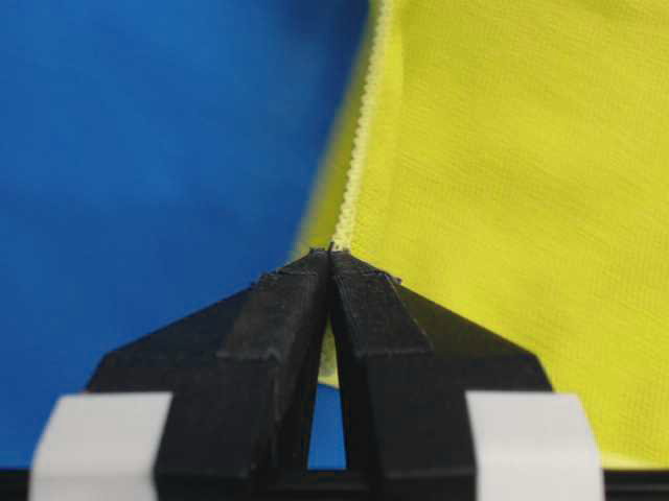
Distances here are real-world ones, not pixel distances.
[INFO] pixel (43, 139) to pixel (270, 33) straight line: 3 in.
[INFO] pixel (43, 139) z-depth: 9 in.
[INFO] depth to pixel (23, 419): 8 in.
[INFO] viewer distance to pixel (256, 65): 9 in.
